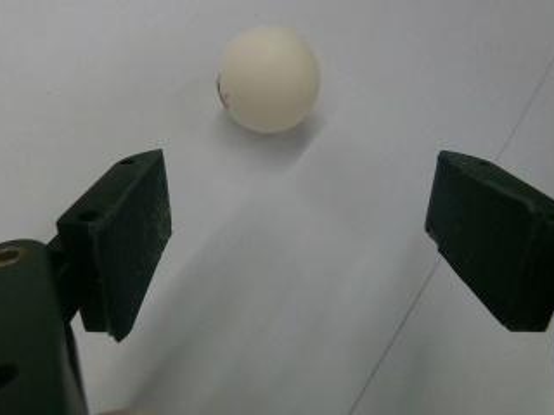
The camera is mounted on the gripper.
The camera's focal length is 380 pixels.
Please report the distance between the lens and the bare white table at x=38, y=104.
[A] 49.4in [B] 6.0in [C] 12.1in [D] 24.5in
B
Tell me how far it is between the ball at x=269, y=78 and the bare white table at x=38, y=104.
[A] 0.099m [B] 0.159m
A
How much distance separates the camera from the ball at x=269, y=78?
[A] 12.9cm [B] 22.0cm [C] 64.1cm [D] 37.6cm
A
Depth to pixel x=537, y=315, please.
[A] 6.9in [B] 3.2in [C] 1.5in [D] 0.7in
B
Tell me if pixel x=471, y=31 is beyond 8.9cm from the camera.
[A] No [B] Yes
B
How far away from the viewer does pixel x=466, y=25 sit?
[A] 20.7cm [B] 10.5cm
A
